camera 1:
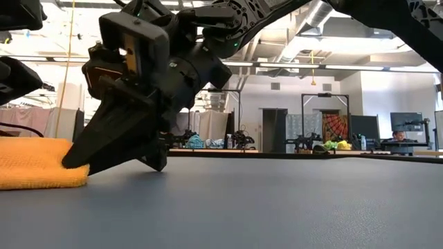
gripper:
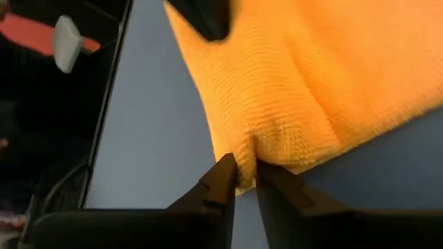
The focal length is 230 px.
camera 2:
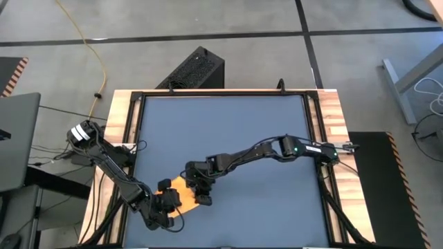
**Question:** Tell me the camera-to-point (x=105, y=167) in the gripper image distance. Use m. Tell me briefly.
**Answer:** The camera is 0.223 m from point (x=105, y=167) in the gripper image.

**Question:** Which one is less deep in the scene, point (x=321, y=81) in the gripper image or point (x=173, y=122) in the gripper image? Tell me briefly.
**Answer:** Point (x=321, y=81) in the gripper image is closer to the camera.

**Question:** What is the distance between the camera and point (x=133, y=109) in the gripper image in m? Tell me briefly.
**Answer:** That's 0.214 m.

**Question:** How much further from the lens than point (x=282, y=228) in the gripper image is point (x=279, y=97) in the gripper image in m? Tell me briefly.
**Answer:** That's about 0.031 m.

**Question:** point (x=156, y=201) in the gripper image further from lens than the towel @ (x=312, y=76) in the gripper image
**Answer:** yes

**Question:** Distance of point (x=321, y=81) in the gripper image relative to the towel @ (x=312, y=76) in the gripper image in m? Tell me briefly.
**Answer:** Best guess: 0.005 m.

